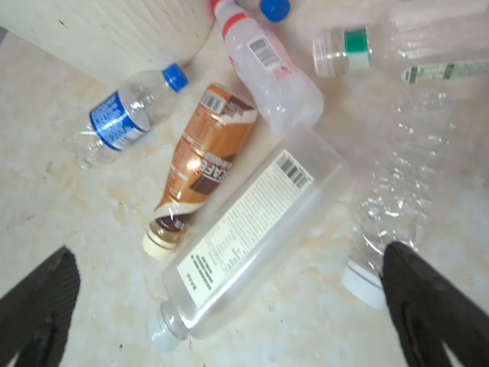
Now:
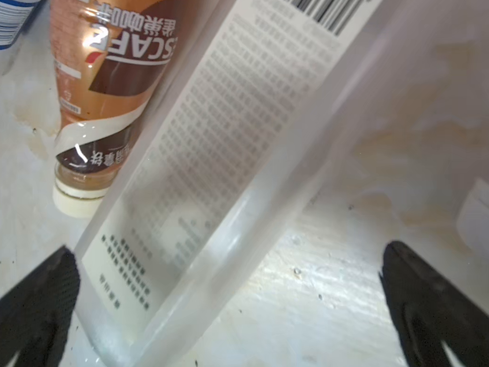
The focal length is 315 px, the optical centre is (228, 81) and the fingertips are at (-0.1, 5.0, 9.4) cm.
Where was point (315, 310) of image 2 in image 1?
[278, 329]
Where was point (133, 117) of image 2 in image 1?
[199, 206]
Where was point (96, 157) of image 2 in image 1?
[177, 223]
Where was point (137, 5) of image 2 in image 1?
[219, 154]
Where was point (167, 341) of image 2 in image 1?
[215, 309]
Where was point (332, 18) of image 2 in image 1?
[298, 183]
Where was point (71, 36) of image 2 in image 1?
[189, 161]
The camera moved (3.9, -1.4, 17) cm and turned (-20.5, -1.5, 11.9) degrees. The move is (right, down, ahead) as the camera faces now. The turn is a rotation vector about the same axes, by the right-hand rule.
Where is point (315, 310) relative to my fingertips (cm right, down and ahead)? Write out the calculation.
Same point in image 1: (278, 329)
Lens distortion: small
Without the rotation = (278, 329) rotated by (20.5, 1.5, -11.9) degrees = (309, 170)
Parallax in y = 170 - 310 = -140 px
Pixels from centre = 170 - 81 = 89 px
Depth = (focal length × move down - pixels from centre × move ahead) / parallax = (315 × (-1.4) - 89 × 17) / (-140) = (-441 - 1513) / (-140) = -1954 / (-140) = 14.0 cm
Right of the camera ≈ 3.9 cm
Down from the camera ≈ 9.6 cm
From the fingertips = (right, down, depth) - fingertips = (3.9, 9.6, 14.0) - (-0.1, 5.0, 9.4) = (4.0, 4.6, 4.6) cm
Would the fingertips close on that exact spot? no
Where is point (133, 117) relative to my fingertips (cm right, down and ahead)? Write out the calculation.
Same point in image 1: (199, 206)
Lens distortion: small
Without the rotation = (199, 206) rotated by (20.5, 1.5, -11.9) degrees = (222, 90)
Parallax in x = 222 - 133 = 89 px
Pixels from centre = 222 - 228 = -6 px
Depth = (focal length × move right - pixels from centre × move ahead) / parallax = (315 × 3.9 - (-6) × 17) / 89 = (1228.5 - (-102)) / 89 = 1330.5 / 89 = 14.9 cm
Right of the camera = (x - centre x) × depth / focal length = (133 - 228) × 14.9 / 315 = -4.5 cm
Down from the camera = (y - centre y) × depth / focal length = (117 - 81) × 14.9 / 315 = 1.7 cm
From the fingertips = (right, down, depth) - fingertips = (-4.5, 1.7, 14.9) - (-0.1, 5.0, 9.4) = (-4.4, -3.3, 5.5) cm
Would the fingertips close on that exact spot? no
